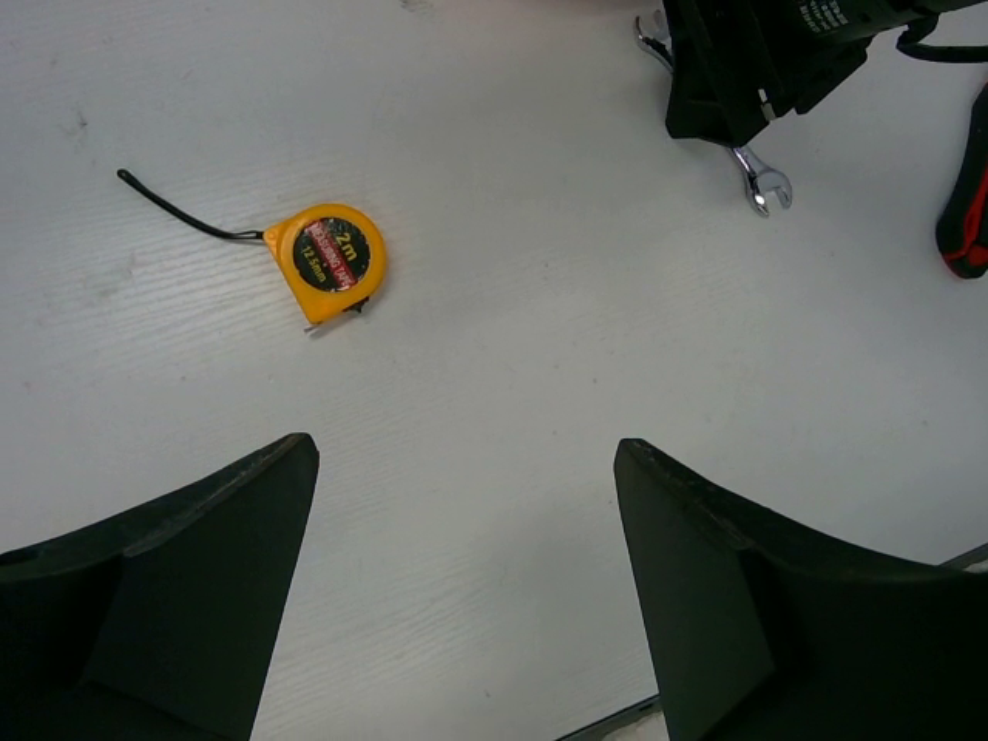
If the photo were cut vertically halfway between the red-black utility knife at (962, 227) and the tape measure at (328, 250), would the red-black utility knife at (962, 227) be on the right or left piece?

Right

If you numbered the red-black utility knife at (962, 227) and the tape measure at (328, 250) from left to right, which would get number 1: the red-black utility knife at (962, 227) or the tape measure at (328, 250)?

The tape measure

